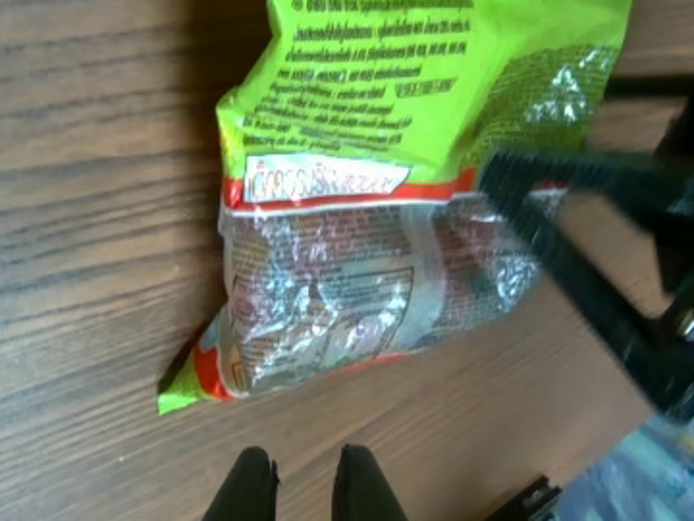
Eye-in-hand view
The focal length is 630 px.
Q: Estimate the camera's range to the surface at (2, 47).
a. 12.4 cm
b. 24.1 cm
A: a
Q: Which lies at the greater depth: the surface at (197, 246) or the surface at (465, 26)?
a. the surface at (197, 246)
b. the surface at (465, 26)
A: a
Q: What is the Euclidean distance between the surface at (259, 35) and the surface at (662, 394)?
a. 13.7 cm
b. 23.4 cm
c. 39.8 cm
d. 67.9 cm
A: a
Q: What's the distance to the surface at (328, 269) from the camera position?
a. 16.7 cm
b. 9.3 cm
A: a
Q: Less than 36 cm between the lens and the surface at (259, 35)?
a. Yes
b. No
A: a
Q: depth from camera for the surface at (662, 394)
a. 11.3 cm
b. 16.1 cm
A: b
